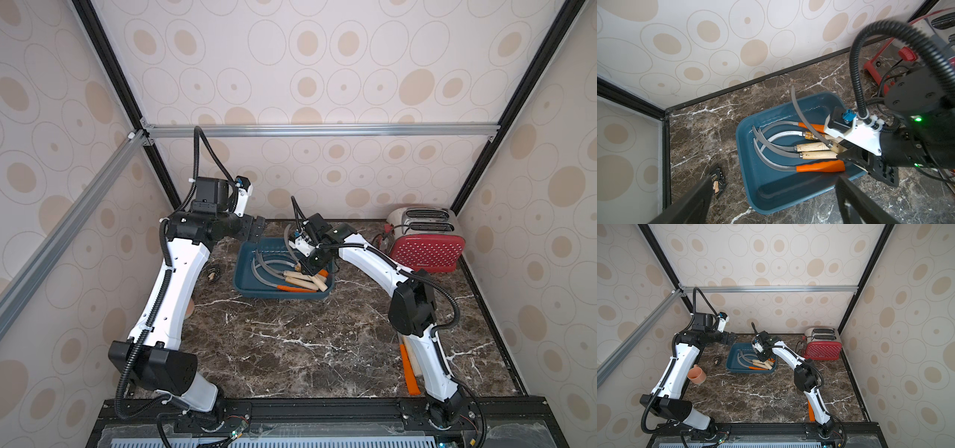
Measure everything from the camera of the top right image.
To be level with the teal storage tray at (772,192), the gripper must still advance 16.9 cm.
